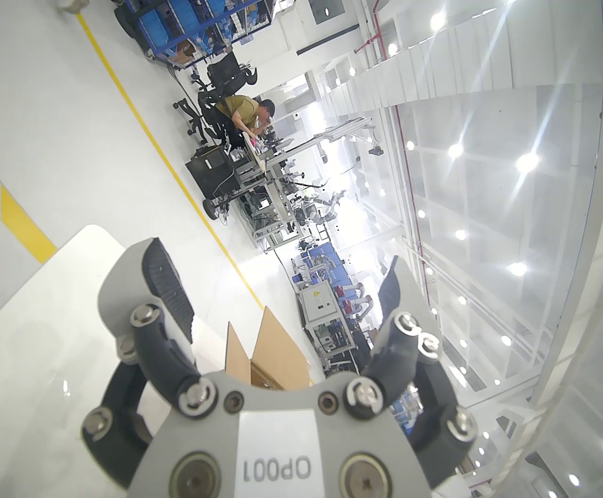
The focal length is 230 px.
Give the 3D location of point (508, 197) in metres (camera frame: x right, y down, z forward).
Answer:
(3.744, -0.803, 3.575)

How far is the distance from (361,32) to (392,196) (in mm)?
4302

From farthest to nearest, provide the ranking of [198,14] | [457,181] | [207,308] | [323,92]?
[323,92], [457,181], [198,14], [207,308]

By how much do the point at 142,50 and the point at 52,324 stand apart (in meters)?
3.83

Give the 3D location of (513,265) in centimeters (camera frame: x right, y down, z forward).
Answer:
(425.9, 37.8, 397.3)

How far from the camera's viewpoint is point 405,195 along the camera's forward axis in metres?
6.08

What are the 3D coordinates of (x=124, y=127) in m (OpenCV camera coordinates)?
(-1.325, -0.957, 1.762)

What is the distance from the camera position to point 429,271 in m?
6.47

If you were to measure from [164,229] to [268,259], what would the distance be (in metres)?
2.96

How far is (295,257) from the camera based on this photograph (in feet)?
20.90

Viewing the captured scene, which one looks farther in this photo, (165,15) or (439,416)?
(165,15)

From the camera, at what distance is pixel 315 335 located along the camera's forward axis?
487.6 cm

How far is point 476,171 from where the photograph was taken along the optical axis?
13.179ft

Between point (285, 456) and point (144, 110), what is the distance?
116.50 inches

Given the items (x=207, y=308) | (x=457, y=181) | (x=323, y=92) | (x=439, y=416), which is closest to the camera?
(x=439, y=416)

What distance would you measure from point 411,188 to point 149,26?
20.244ft

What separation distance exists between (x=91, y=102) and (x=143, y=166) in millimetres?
538

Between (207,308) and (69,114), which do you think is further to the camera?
(207,308)

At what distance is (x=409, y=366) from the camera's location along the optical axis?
0.08 meters

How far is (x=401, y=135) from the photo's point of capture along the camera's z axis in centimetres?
546.9

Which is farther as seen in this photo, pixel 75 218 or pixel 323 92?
pixel 323 92

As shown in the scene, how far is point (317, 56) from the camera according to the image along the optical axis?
17.791ft

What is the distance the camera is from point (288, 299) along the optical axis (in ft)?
15.32
